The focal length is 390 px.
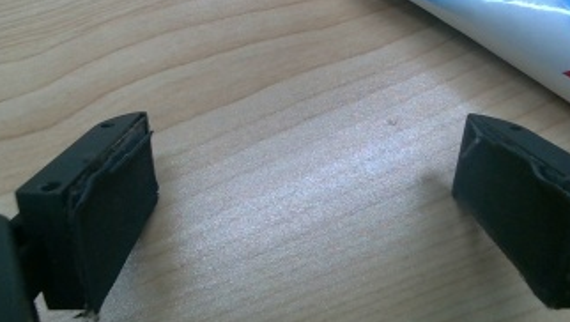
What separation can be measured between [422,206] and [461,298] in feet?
0.078

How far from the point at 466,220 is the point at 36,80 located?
130mm

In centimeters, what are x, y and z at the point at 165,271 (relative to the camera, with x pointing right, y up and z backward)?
(-2.9, -2.7, -9.5)

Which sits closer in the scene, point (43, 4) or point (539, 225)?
point (539, 225)

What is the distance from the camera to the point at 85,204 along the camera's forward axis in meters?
0.064

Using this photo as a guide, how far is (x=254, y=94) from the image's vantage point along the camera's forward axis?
115 mm

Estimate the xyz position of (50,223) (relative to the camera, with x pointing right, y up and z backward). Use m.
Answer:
(-0.037, -0.010, -0.061)

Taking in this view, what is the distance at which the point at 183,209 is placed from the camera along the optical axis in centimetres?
10.1

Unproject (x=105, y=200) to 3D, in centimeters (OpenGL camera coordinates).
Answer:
(-3.3, -0.7, -7.1)

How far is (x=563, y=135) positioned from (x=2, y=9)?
182mm

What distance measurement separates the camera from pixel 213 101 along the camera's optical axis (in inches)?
4.46

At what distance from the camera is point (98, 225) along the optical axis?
6.9 centimetres

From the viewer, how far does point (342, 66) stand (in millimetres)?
119

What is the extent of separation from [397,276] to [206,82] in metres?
0.076

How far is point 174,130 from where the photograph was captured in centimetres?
11.0

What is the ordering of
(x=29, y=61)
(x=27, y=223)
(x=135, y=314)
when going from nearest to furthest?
1. (x=27, y=223)
2. (x=135, y=314)
3. (x=29, y=61)

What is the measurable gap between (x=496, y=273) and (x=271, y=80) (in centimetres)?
8.0

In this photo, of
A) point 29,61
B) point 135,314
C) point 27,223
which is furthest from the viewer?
point 29,61

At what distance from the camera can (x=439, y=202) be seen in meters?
0.104

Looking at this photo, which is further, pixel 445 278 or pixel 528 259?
pixel 445 278

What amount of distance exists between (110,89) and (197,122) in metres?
0.029

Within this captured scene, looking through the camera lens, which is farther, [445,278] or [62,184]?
[445,278]

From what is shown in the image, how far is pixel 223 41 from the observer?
12.2 cm
